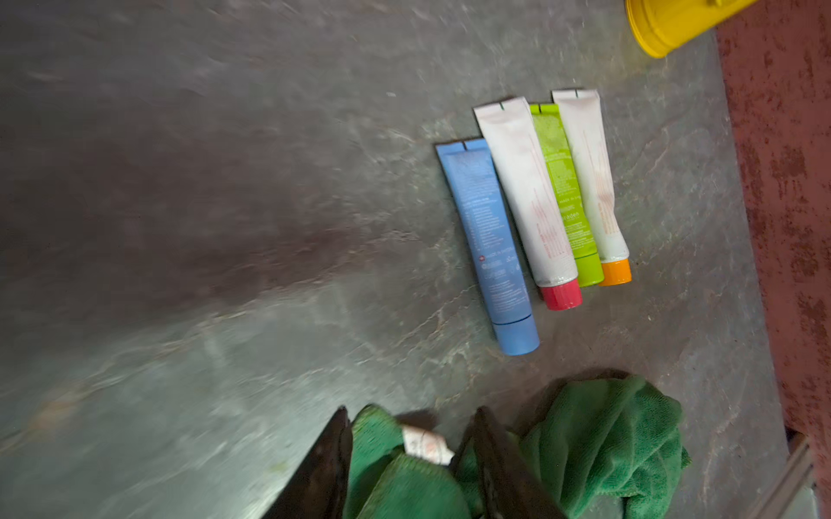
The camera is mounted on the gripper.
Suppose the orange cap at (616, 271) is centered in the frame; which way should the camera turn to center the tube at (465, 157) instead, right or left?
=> left
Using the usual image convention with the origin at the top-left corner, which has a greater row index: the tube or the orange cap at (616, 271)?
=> the orange cap
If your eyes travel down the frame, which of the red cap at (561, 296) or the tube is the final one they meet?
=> the red cap
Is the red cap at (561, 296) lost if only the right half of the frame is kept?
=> no
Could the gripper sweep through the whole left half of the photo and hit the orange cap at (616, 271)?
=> no
